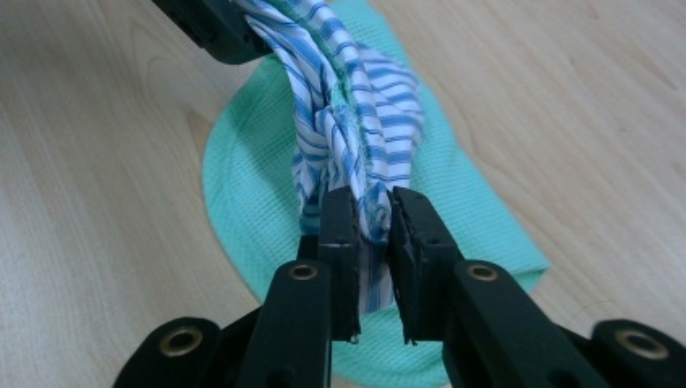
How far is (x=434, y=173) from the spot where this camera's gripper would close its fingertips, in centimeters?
8.3

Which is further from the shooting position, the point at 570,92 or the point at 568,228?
the point at 570,92

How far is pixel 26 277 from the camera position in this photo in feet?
0.485

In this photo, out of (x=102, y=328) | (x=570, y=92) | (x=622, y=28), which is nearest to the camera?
(x=102, y=328)

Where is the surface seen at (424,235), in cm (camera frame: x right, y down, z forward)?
(1.7, 0.9, 7.4)

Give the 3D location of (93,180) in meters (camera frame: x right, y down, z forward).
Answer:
(-0.119, -0.006, 0.167)

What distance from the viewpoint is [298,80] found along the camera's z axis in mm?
113

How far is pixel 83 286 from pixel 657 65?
0.367 meters

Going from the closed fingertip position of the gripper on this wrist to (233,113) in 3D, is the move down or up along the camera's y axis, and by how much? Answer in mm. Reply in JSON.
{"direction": "up", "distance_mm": 49}

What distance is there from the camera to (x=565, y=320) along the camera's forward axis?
0.170m

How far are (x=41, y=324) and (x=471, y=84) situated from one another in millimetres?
248

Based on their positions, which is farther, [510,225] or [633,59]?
[633,59]

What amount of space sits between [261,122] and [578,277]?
18.3 cm

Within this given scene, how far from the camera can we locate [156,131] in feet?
0.593

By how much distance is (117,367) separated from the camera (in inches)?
5.53

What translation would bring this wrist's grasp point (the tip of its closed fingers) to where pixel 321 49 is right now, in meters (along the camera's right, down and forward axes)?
(-0.016, -0.055, 0.006)

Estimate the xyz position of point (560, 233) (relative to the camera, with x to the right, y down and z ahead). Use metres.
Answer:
(0.117, 0.021, 0.187)

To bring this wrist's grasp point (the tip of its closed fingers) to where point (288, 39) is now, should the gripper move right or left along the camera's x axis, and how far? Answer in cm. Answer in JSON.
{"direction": "left", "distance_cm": 2.6}

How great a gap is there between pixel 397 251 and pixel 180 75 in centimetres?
17.1

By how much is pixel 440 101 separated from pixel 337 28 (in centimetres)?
11.2

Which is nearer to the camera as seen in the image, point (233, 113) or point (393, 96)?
point (393, 96)

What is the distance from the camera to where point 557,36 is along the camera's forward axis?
243mm

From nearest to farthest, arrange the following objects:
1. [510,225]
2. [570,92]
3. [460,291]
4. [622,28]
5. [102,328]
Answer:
[460,291], [102,328], [510,225], [570,92], [622,28]

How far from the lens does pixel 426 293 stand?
0.070m

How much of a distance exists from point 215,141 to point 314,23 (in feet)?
0.289

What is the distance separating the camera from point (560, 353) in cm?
4.6

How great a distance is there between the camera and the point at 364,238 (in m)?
0.093
